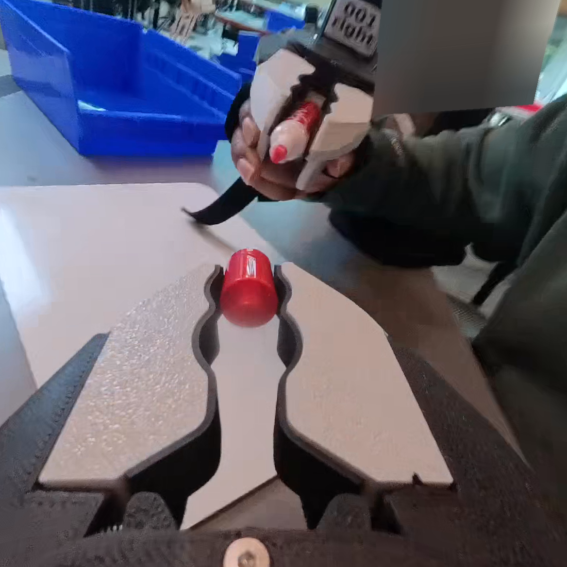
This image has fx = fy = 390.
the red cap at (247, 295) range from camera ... 11 centimetres
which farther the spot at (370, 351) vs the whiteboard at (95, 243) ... The whiteboard at (95, 243)
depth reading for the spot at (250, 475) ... 20 centimetres
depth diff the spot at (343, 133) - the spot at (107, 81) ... -42 centimetres
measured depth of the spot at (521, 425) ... 29 centimetres
